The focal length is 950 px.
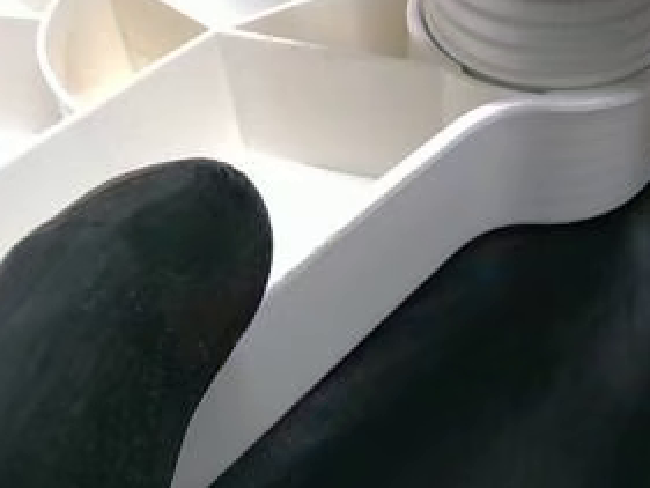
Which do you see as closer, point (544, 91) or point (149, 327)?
point (149, 327)

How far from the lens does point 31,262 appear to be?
0.242ft

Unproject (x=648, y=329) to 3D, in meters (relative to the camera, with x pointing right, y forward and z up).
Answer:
(0.061, 0.173, -0.016)

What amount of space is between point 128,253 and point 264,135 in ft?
0.37

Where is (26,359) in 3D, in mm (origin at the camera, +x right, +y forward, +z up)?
(-19, 65, -7)

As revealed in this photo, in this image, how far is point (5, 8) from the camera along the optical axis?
0.22 m

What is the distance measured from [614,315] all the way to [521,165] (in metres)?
0.03

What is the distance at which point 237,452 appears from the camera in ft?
0.47

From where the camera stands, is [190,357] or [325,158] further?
[325,158]

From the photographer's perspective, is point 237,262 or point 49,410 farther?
point 237,262

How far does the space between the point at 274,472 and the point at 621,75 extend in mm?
90

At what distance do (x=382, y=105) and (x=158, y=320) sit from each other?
0.11 metres

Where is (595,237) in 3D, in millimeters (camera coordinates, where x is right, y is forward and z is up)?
(55, 185, 1)

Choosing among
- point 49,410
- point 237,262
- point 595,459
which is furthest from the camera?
point 595,459

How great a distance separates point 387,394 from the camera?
158 mm

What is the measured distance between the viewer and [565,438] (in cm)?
15.6

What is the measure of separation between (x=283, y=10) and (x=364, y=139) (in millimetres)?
30

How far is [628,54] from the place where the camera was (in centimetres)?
16.0

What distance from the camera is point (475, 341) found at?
16.9cm

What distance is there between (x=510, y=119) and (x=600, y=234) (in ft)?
0.12

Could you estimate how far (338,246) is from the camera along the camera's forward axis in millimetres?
137

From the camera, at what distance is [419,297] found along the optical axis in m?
0.17

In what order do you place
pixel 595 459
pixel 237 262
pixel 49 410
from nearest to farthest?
pixel 49 410, pixel 237 262, pixel 595 459
